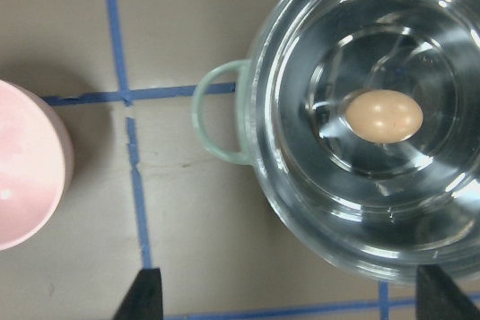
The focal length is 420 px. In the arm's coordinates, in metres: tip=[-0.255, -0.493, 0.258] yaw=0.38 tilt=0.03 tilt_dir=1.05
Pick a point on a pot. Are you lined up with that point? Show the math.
Pot: pixel (422, 10)
Going straight down, the gripper lands at: (270, 198)
Offset right in the image ~ 0.129 m
Offset up in the image ~ 0.132 m
Image right, in the arm's axes = (cos(yaw), sin(yaw)) = (cos(0.38), sin(0.38)) = (0.929, 0.371)
Image up, in the arm's axes = (-sin(yaw), cos(yaw)) = (-0.371, 0.929)
Move = offset right * image right + offset up * image up = 0.129 * (0.929, 0.371) + 0.132 * (-0.371, 0.929) = (0.071, 0.170) m
New position = tip + move = (-0.255, -0.493) + (0.071, 0.170) = (-0.184, -0.323) m
Distance to move = sqrt(0.071**2 + 0.170**2) = 0.184 m
Lined up (within 0.02 m)? 0.184 >= 0.02, so no
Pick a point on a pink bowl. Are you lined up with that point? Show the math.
Pink bowl: pixel (19, 155)
Going straight down, the gripper lands at: (270, 198)
Offset right in the image ~ -0.234 m
Offset up in the image ~ 0.013 m
Image right, in the arm's axes = (cos(yaw), sin(yaw)) = (cos(0.38), sin(0.38)) = (0.929, 0.371)
Image up, in the arm's axes = (-sin(yaw), cos(yaw)) = (-0.371, 0.929)
Move = offset right * image right + offset up * image up = -0.234 * (0.929, 0.371) + 0.013 * (-0.371, 0.929) = (-0.222, -0.075) m
New position = tip + move = (-0.255, -0.493) + (-0.222, -0.075) = (-0.477, -0.568) m
Distance to move = sqrt((-0.222)**2 + (-0.075)**2) = 0.234 m
Lined up (within 0.02 m)? 0.234 >= 0.02, so no
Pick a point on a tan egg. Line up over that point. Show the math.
Tan egg: pixel (383, 116)
Going straight down, the gripper lands at: (270, 198)
Offset right in the image ~ 0.092 m
Offset up in the image ~ 0.048 m
Image right, in the arm's axes = (cos(yaw), sin(yaw)) = (cos(0.38), sin(0.38)) = (0.929, 0.371)
Image up, in the arm's axes = (-sin(yaw), cos(yaw)) = (-0.371, 0.929)
Move = offset right * image right + offset up * image up = 0.092 * (0.929, 0.371) + 0.048 * (-0.371, 0.929) = (0.068, 0.079) m
New position = tip + move = (-0.255, -0.493) + (0.068, 0.079) = (-0.187, -0.414) m
Distance to move = sqrt(0.068**2 + 0.079**2) = 0.104 m
Lined up already (within 0.02 m)? 0.104 >= 0.02, so no
